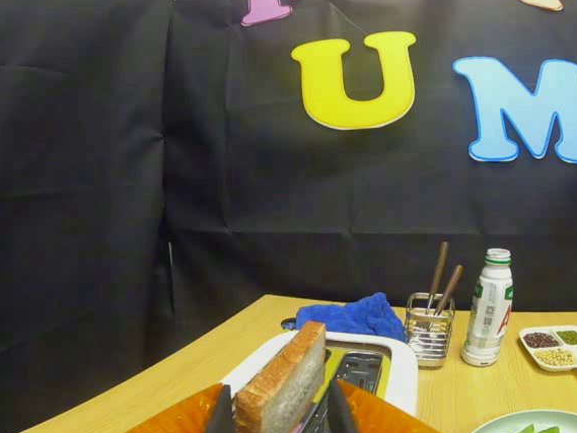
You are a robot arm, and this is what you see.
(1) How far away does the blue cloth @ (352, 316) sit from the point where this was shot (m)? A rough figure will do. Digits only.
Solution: 0.51
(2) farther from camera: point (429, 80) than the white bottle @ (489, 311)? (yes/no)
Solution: Yes
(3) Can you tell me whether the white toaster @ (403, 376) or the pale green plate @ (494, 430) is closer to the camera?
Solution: white toaster
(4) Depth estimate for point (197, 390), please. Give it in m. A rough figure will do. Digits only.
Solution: 0.39
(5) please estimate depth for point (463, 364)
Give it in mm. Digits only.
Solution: 418
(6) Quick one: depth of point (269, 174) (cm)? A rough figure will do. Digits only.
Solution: 82
